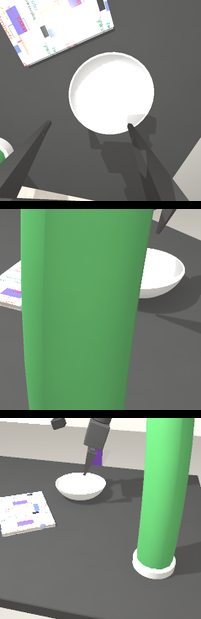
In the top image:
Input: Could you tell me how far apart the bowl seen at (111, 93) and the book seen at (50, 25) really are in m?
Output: 0.172 m.
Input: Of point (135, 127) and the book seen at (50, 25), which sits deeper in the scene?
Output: Point (135, 127).
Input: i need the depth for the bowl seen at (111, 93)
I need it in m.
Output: 0.212 m.
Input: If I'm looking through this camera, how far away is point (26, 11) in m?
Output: 0.162 m.
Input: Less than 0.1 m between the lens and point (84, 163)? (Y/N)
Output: N.
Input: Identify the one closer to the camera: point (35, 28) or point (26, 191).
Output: Point (35, 28).
